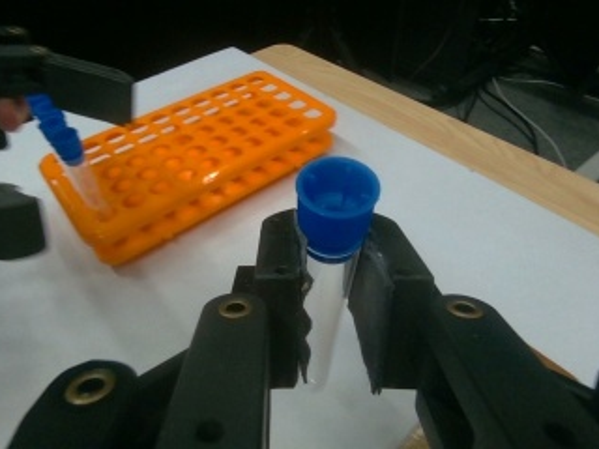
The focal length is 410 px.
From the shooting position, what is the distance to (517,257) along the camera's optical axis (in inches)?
12.53

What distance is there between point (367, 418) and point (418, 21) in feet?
4.812

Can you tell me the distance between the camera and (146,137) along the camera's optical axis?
1.187 feet

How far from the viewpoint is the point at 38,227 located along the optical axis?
116 mm

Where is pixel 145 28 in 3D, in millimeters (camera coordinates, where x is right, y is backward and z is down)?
(-410, -1060, -520)

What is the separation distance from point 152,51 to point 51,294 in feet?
3.253

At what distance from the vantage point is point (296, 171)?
39.2 centimetres

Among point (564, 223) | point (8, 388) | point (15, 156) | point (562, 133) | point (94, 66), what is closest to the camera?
point (94, 66)

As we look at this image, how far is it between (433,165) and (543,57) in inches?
74.37

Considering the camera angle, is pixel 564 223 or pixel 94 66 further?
pixel 564 223

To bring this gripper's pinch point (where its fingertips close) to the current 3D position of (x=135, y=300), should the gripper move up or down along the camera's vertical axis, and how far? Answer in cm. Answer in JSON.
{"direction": "down", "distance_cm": 4.9}

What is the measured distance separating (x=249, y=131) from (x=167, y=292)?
15.5cm

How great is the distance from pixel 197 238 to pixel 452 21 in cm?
139.3

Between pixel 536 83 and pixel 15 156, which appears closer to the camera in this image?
pixel 15 156

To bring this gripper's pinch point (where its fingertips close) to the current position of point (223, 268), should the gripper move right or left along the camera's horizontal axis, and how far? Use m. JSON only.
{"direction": "left", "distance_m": 0.064}

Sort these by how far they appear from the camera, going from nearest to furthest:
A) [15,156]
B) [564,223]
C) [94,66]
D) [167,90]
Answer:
1. [94,66]
2. [564,223]
3. [15,156]
4. [167,90]

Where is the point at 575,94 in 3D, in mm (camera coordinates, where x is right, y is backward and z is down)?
(952, -1427, -450)

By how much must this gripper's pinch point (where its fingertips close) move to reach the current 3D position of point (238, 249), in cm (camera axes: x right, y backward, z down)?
(-5.4, -21.4, 1.4)

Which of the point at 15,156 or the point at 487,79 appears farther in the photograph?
the point at 487,79

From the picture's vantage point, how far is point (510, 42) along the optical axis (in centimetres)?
171.9

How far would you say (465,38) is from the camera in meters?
1.424

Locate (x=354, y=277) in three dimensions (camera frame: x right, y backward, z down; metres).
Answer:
(0.012, -0.087, 0.011)

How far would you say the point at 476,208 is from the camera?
1.165 ft

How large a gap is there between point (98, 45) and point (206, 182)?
888mm

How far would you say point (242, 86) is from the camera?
16.71 inches

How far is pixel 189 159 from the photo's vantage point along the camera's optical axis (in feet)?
1.092

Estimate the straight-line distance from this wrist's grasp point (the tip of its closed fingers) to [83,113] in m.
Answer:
0.152
